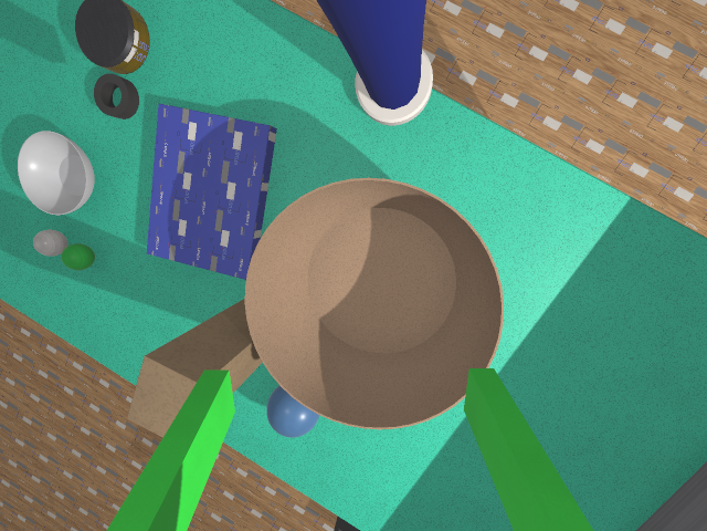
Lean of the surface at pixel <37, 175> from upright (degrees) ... 37
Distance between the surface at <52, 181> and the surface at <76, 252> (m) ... 0.116
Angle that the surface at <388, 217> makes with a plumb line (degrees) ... 90
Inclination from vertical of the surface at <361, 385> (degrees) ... 14
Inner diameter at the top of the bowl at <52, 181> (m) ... 0.110
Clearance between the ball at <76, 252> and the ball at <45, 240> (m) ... 0.010
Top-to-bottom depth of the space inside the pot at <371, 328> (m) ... 0.123
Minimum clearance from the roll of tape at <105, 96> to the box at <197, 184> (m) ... 0.049
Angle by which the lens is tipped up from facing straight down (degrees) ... 15
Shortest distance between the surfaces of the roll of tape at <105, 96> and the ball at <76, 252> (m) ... 0.192
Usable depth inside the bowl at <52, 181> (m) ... 0.036
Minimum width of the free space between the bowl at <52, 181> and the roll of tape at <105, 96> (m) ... 0.057
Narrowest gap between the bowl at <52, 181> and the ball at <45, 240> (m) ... 0.034
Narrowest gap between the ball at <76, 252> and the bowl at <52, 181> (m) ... 0.045
